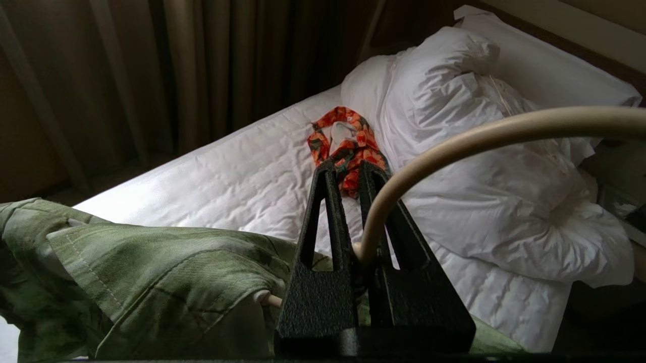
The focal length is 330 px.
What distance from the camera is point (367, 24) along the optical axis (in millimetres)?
1488

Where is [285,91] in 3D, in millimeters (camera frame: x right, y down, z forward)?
(-254, -609, 2142)

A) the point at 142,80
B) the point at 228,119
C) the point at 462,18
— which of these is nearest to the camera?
the point at 462,18

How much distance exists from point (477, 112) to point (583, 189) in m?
0.569

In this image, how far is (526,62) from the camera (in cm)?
120.6

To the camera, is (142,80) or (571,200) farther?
(142,80)

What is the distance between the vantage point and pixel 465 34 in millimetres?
1068

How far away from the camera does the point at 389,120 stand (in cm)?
113.2

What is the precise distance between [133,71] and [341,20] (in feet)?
3.993

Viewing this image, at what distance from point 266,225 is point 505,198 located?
700 millimetres

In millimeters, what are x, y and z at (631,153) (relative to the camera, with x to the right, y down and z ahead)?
(1358, -133, 1412)

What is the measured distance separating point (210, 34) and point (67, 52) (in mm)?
612

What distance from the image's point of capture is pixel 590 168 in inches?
60.02

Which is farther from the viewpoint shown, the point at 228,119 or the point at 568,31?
the point at 228,119

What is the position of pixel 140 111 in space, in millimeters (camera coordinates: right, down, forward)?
(-1001, -392, 1753)

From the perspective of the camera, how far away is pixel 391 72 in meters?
1.253

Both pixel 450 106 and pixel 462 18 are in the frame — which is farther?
pixel 462 18

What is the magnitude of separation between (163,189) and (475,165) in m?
0.919

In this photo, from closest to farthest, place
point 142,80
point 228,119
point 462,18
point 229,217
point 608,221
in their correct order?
point 229,217 < point 608,221 < point 462,18 < point 142,80 < point 228,119

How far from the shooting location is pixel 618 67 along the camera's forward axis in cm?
115.8

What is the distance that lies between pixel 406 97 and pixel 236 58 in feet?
3.449

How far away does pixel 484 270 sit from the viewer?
99.3 cm

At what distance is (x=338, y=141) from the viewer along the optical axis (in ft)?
3.828
